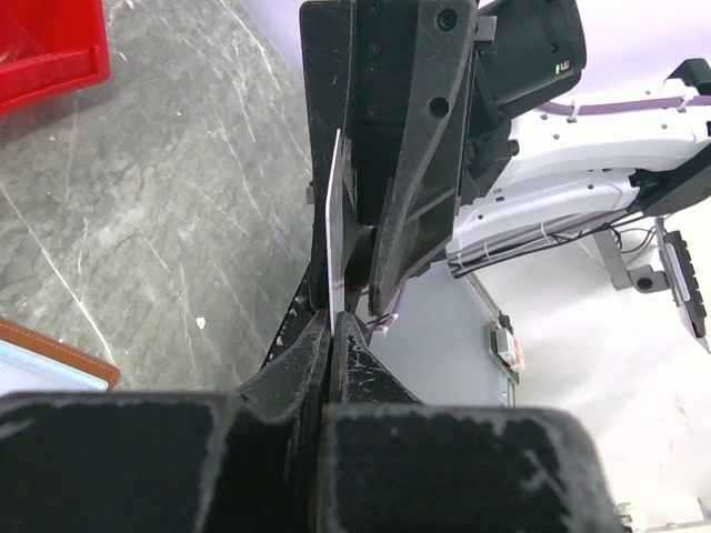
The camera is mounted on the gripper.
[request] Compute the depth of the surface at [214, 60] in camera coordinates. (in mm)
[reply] 510 mm, roughly.
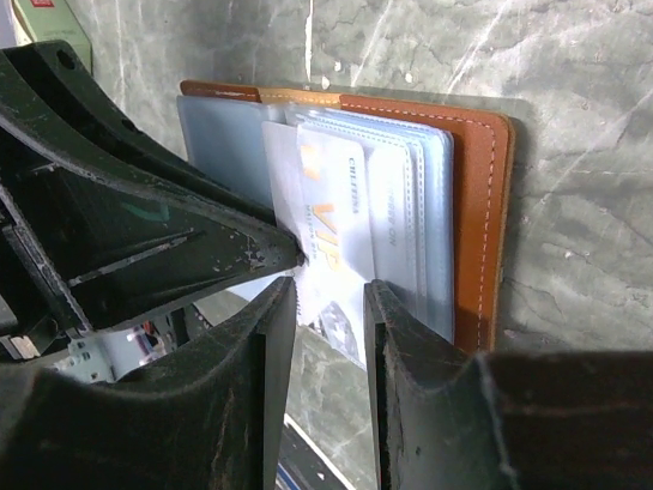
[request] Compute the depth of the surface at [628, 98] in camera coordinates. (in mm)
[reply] 86 mm, roughly.
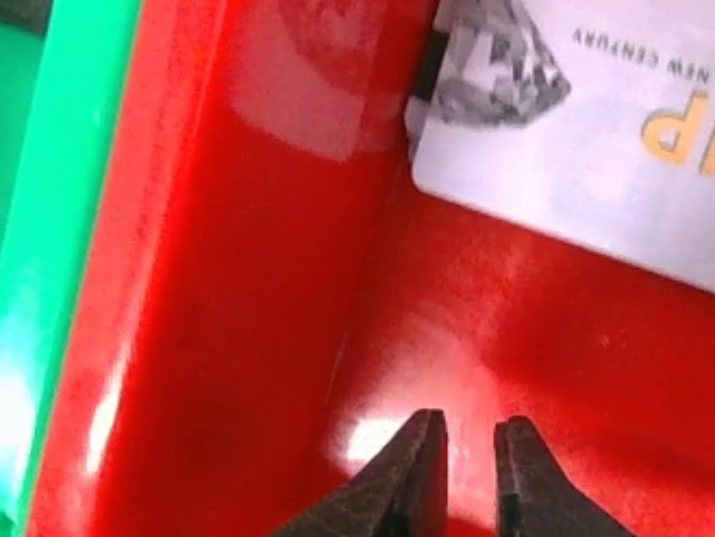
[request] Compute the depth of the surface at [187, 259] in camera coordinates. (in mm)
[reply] 108 mm, roughly.
